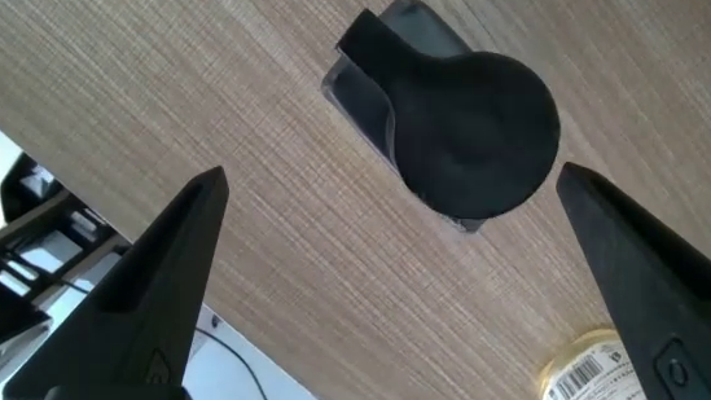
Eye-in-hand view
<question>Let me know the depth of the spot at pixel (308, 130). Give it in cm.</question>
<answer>Approximately 21.2 cm.</answer>
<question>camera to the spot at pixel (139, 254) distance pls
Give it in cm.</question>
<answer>I'd estimate 8.6 cm.</answer>
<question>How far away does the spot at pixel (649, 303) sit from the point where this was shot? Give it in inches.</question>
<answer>Roughly 3.3 in from the viewpoint.</answer>
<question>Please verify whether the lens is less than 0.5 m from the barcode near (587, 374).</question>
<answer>yes</answer>
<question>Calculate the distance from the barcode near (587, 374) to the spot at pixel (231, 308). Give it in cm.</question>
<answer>About 19.2 cm, straight-line.</answer>
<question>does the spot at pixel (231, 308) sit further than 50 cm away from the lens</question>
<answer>no</answer>
